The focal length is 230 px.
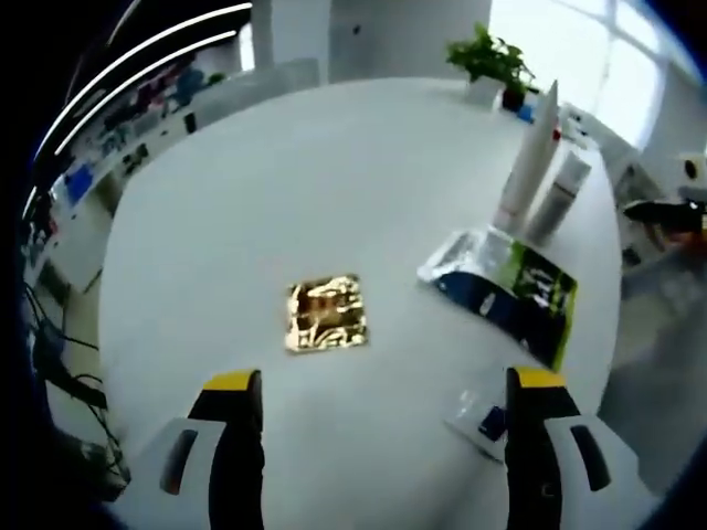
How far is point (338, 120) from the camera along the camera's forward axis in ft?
1.427

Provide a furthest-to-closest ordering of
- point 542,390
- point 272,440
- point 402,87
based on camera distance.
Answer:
point 402,87 > point 272,440 > point 542,390

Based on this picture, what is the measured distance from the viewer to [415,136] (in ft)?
1.258

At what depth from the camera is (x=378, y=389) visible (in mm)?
148

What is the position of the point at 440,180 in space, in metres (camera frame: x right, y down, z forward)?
(0.088, -0.123, 0.292)

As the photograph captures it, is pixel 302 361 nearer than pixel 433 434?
No

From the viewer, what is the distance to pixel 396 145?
1.162ft

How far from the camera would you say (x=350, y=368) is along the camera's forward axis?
15.6 cm

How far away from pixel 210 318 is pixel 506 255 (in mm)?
293

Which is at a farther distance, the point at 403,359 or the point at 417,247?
the point at 417,247

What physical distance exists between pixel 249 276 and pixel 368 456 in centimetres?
18.2

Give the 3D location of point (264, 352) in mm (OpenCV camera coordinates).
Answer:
(-86, 63, 159)

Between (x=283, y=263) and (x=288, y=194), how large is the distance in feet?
0.364

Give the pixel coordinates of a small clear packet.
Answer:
[482, 417]

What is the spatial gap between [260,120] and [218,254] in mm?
500

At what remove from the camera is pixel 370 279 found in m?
0.199

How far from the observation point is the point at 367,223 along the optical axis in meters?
0.239

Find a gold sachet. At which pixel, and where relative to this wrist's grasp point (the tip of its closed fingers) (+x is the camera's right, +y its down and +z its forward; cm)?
(325,315), offset (-3.7, -1.6, 5.5)

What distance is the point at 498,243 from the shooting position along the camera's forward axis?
224 millimetres

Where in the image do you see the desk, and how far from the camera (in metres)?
(221, 221), 0.245 metres

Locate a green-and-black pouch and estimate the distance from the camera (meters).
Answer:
(509, 293), 0.187 meters
